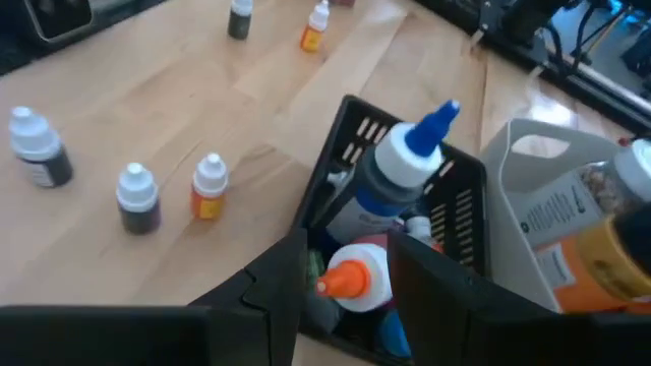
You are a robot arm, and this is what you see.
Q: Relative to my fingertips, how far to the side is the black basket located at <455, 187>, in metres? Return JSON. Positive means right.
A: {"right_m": 0.085}
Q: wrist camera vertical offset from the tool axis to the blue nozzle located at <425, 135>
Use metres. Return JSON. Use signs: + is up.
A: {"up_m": 0.027}
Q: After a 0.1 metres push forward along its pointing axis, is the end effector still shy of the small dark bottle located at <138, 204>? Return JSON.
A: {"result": false}
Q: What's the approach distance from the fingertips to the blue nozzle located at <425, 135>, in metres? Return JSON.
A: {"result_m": 0.039}
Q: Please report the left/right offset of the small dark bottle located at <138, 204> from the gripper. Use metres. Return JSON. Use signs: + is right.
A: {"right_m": -0.098}
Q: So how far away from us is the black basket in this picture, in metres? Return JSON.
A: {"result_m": 0.238}
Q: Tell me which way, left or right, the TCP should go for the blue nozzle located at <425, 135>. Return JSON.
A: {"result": "right"}
